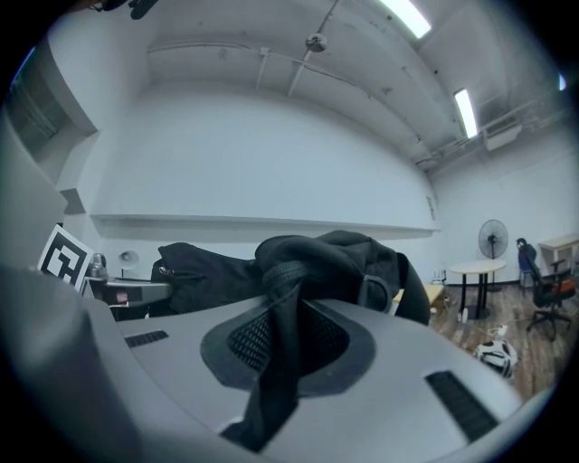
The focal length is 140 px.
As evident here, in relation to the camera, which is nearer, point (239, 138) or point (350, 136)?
point (239, 138)

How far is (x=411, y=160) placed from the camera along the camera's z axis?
2252 mm

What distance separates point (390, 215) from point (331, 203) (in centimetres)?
90.0

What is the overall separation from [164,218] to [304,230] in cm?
101.1

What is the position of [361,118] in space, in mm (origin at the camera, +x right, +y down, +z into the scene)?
(1033, -1626, 1561)

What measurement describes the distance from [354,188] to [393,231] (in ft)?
2.919

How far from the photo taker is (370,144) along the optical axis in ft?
5.278

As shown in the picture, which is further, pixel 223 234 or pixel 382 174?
pixel 382 174

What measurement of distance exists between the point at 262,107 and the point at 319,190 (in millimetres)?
1016

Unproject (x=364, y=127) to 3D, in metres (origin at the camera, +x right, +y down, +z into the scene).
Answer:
(1.121, -1.560, 1.677)

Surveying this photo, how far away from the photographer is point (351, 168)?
130.0cm

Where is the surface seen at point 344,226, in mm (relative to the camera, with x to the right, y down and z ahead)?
(499, -24, 1241)

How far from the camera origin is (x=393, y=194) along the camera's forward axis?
1.542 metres

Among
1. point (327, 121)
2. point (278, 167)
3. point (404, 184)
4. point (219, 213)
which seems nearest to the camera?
point (219, 213)

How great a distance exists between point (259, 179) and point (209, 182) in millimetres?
334

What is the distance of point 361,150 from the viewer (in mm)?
1468

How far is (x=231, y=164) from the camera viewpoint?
2.815ft

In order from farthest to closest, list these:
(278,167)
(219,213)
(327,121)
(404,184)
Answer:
(404,184) > (327,121) > (278,167) > (219,213)

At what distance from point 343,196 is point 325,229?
13.30 inches

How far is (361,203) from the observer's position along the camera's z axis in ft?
4.072

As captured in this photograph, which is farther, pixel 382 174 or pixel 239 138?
pixel 382 174

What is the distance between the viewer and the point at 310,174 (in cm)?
108.3

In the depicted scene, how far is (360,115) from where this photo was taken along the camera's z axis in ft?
4.928
